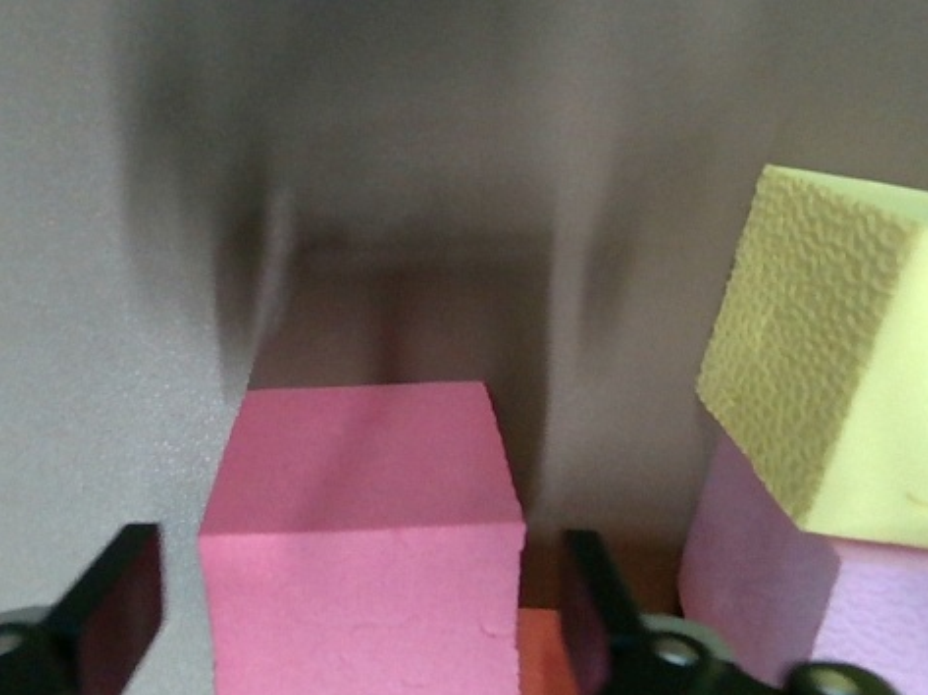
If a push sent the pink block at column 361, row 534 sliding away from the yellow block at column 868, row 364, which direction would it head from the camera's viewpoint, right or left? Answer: left
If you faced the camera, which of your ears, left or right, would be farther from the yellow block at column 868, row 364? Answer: right
